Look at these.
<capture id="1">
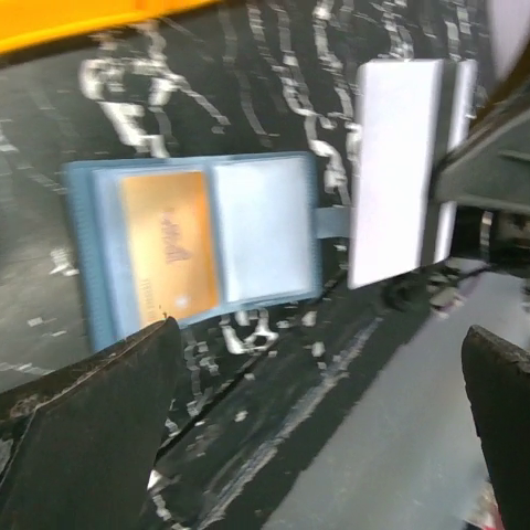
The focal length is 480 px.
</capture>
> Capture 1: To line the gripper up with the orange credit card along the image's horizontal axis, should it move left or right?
left
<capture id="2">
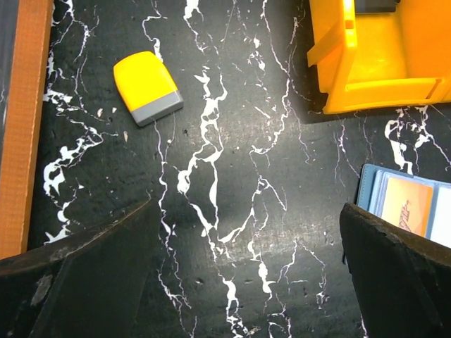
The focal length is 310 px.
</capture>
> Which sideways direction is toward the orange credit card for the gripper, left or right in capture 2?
right
